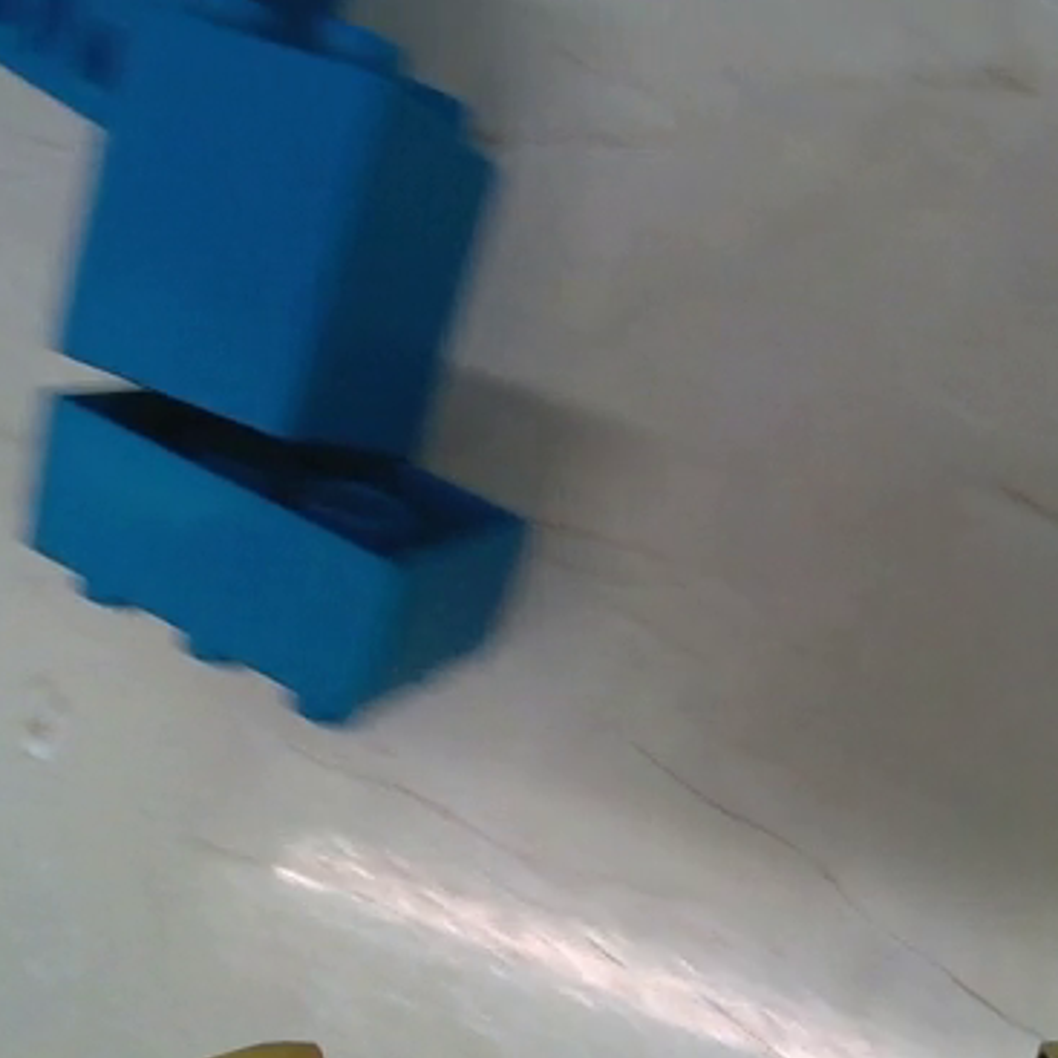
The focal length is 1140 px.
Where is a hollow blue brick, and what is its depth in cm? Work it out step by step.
Location: (338, 572)
Edge pixels: (35, 503), (491, 625)
Apparent span = √((491 − 35)² + (625 − 503)²) = 472 px
Real span ≈ 5.4 cm
Depth = focal length × real span ÷ apparent span = 1140 × 5.4 ÷ 472 = 13.0 cm
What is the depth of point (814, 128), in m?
0.13
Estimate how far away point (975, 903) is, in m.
0.14
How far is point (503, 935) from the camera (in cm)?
15.6
